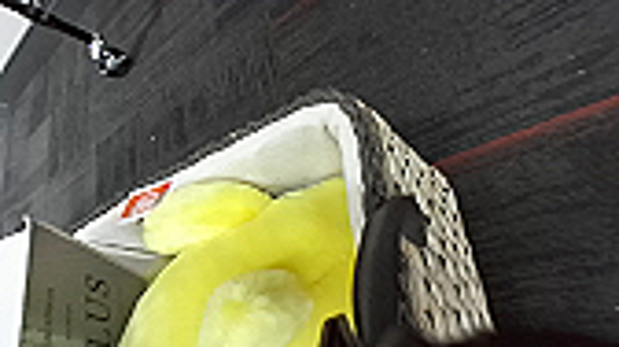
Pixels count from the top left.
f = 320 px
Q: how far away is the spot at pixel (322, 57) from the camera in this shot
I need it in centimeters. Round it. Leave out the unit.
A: 47
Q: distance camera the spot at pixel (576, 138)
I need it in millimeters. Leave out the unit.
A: 288
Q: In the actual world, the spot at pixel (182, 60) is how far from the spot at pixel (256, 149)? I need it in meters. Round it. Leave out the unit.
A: 0.52
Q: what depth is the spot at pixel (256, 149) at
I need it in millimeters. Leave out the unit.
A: 280
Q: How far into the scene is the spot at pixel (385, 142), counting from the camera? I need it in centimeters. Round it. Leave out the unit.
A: 22
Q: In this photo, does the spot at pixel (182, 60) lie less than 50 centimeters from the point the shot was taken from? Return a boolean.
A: false
